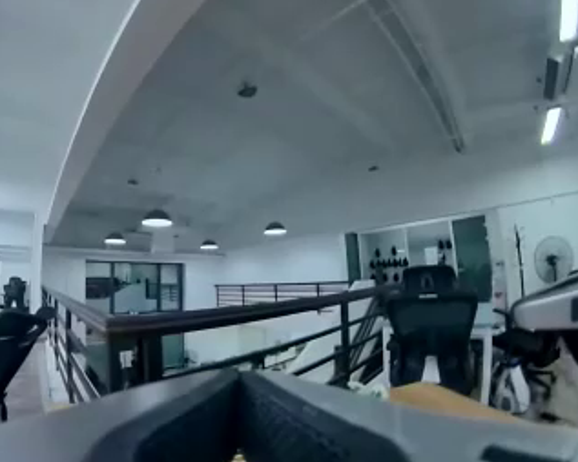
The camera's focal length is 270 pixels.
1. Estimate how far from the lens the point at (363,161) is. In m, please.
~5.949 m.
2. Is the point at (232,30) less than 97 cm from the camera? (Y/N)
N.
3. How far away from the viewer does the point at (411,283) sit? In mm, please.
~1527 mm.
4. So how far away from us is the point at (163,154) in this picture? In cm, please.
~444.2 cm.
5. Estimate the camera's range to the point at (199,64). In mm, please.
~2722 mm.
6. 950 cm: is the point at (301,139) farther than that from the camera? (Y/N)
N.
